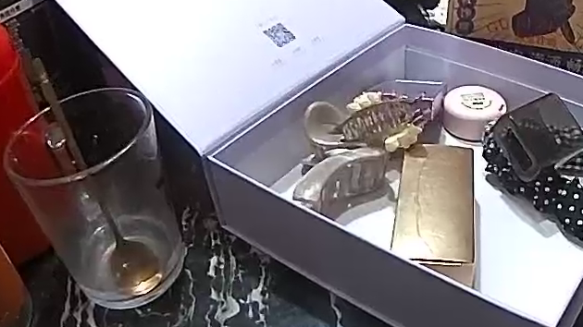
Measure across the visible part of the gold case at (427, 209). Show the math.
Actual size ~ 4.5 cm
Endpoints: (396, 205), (475, 216)
Size in pixels = sqrt((475 - 396)**2 + (216 - 205)**2) = 80 px
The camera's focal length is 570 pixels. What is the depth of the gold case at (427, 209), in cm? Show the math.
Depth = focal length * actual size / size in pixels = 570 * 4.5 / 80 = 32.1 cm
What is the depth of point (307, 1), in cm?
43.0
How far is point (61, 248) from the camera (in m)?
0.28
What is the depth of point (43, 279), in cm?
33.6
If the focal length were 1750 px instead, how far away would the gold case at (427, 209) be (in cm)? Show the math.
Depth = focal length * actual size / size in pixels = 1750 * 4.5 / 80 = 98.4 cm
